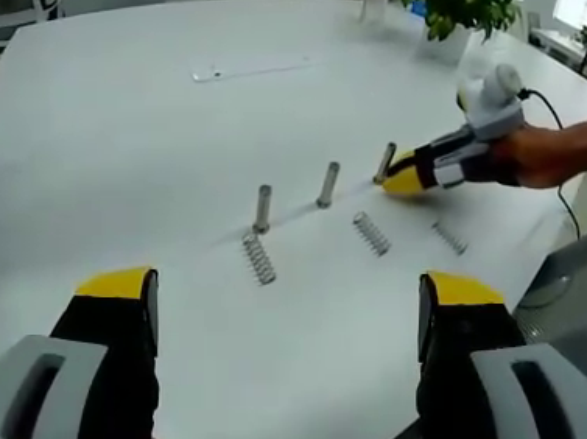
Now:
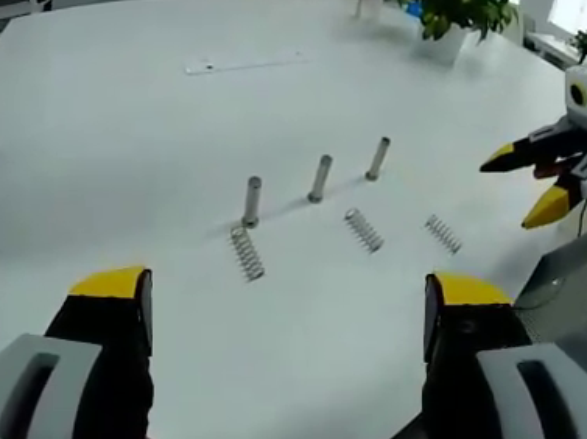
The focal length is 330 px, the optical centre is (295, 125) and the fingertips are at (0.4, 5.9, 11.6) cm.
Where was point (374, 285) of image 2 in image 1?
[381, 289]
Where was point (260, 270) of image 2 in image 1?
[272, 275]
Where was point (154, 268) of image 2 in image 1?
[160, 269]
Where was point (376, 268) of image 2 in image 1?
[383, 271]
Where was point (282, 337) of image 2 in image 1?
[292, 339]
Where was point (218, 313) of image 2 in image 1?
[230, 318]
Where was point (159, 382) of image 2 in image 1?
[166, 384]
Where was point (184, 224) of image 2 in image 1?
[195, 232]
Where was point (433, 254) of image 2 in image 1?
[439, 256]
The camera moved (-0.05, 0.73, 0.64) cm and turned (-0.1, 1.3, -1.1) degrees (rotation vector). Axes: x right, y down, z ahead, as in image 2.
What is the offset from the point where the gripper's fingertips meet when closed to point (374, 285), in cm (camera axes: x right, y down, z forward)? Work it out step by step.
Same point in image 1: (381, 289)
Lens distortion: too large to triangulate
Depth by eye ≈ 27.3 cm
Right of the camera ≈ 7.3 cm
Down from the camera ≈ 14.8 cm
Offset = (right, down, depth) - fingertips = (7.3, 14.8, 27.3) - (0.4, 5.9, 11.6) = (6.9, 8.9, 15.7) cm
If I closed now, would that point be between the fingertips? no
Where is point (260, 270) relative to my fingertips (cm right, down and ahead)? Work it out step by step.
Same point in image 1: (272, 275)
Lens distortion: small
Without the rotation = (272, 275) rotated by (0.1, -1.3, 1.1) degrees = (262, 274)
Disparity in y = 274 - 270 = 4 px, too small to triangulate
Depth by eye ≈ 27.1 cm
Right of the camera ≈ -3.1 cm
Down from the camera ≈ 12.8 cm
Offset = (right, down, depth) - fingertips = (-3.1, 12.8, 27.1) - (0.4, 5.9, 11.6) = (-3.5, 6.9, 15.5) cm
If I closed now, would that point be between the fingertips? no
